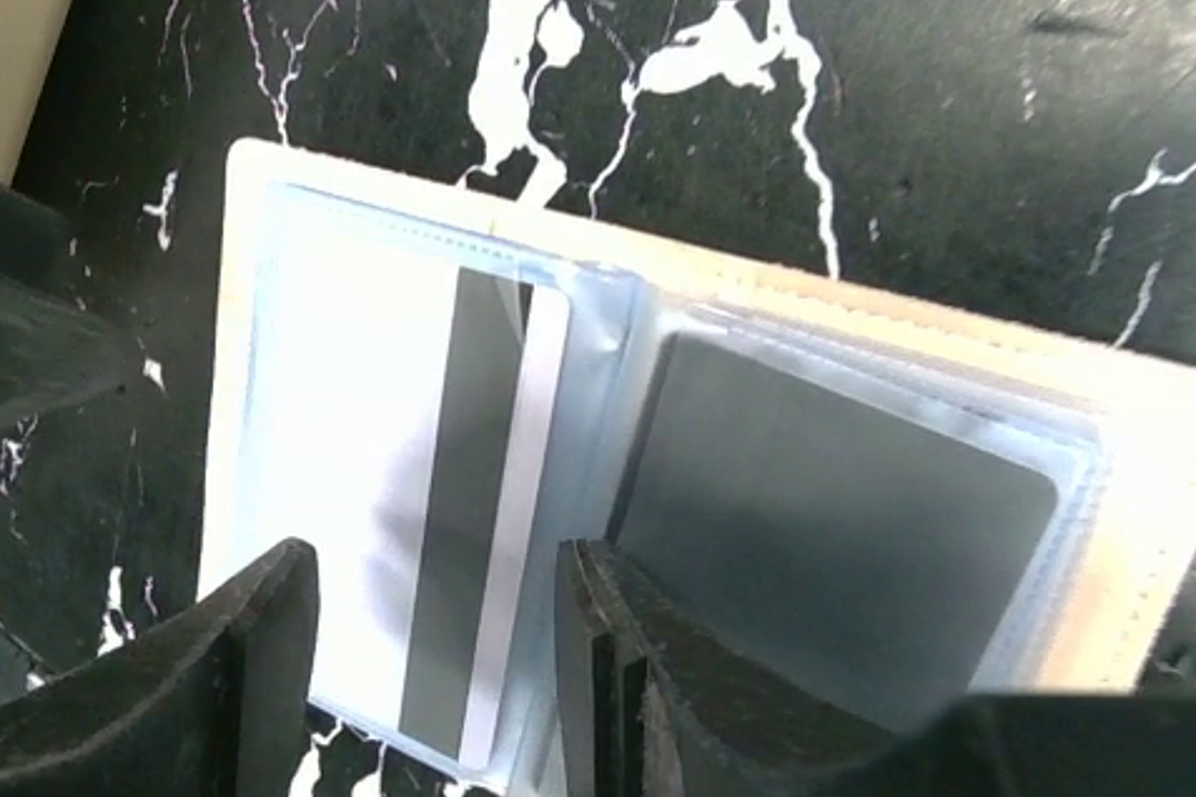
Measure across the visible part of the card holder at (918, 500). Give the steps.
Actual size ≈ 15.8 cm
Opposite edges: (211, 434), (1141, 662)
Apparent size = sqrt((1141 - 211)^2 + (662 - 434)^2) = 958 px
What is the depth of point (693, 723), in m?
0.077
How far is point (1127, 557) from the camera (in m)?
0.117
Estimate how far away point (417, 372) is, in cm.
16.0
